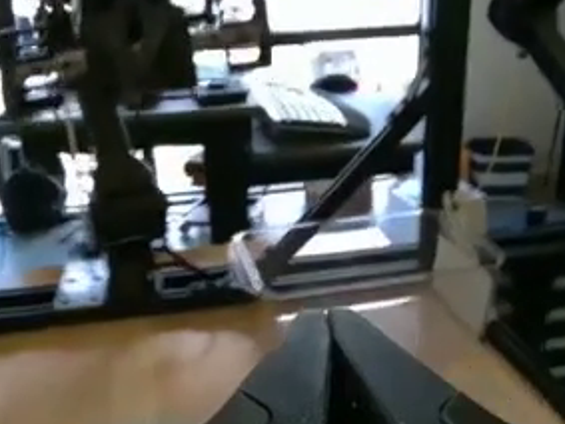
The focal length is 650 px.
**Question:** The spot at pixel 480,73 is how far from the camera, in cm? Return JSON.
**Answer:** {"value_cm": 357.8}

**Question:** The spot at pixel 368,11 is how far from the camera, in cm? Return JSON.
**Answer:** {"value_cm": 357.3}

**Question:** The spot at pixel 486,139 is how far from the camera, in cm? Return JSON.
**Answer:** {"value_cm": 368.1}

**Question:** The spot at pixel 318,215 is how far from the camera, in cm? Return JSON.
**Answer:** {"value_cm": 75.0}

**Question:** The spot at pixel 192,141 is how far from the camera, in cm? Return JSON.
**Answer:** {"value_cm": 106.4}

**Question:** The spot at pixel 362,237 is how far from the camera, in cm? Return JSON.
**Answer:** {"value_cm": 76.4}

